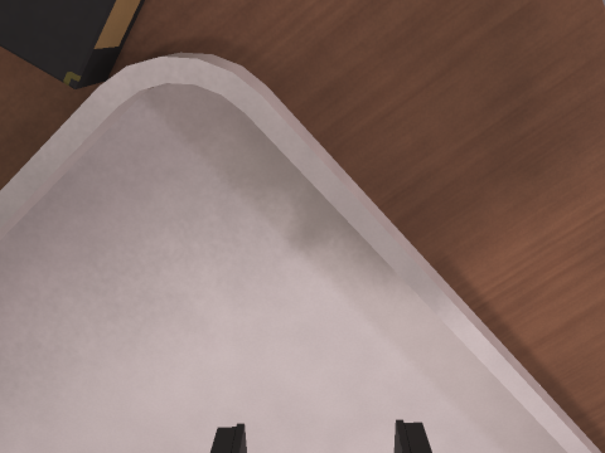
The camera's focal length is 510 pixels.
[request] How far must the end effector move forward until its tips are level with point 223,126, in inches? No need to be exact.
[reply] It's 3in.
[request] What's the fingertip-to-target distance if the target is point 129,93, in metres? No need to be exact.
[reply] I'd put it at 0.10m.
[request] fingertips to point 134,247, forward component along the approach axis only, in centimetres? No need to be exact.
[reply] Roughly 8cm.
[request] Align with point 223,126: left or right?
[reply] I'm going with left.
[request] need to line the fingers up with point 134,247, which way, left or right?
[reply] Left.
